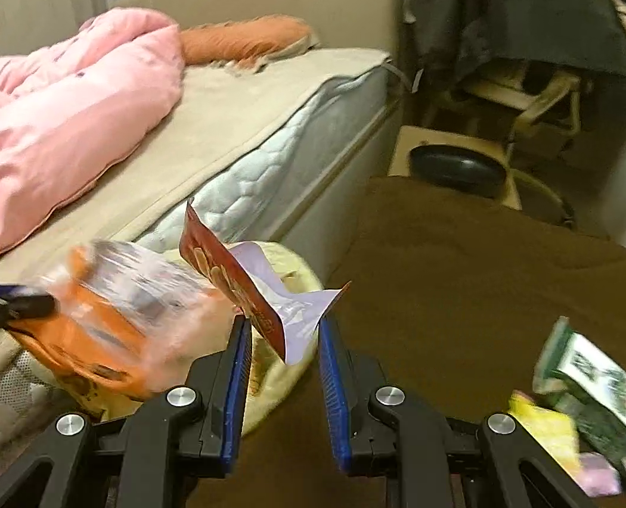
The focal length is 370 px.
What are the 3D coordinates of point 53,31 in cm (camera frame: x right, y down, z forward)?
(-163.4, -141.3, 160.1)

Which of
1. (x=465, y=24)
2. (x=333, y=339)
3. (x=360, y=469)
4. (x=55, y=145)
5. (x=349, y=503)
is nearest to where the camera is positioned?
(x=360, y=469)

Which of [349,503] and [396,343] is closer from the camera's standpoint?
[349,503]

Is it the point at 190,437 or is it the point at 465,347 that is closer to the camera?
the point at 190,437

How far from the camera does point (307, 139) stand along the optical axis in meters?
0.656

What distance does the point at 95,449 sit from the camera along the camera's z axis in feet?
0.202

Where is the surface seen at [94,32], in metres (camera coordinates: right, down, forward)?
(-0.554, -0.568, 0.700)

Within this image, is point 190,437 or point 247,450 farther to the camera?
point 247,450

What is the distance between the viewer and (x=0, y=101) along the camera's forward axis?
1.557 feet

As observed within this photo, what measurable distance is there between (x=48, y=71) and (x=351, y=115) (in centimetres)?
73.8

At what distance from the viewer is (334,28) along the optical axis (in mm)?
1080

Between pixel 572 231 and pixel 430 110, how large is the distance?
1.252 metres

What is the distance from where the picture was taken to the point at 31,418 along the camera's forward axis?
0.813ft

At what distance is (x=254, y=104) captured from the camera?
665 millimetres

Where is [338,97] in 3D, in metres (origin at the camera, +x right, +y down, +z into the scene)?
(0.058, -0.334, 0.745)

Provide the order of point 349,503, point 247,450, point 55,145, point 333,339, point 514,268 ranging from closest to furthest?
point 333,339, point 349,503, point 247,450, point 514,268, point 55,145

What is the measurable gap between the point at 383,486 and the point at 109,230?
37.4 centimetres

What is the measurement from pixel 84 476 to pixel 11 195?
0.443m

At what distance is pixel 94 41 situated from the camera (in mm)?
678

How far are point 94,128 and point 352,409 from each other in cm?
51.6

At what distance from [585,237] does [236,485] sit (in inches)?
16.92

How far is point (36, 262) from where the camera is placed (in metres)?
0.334

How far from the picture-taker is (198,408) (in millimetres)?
74
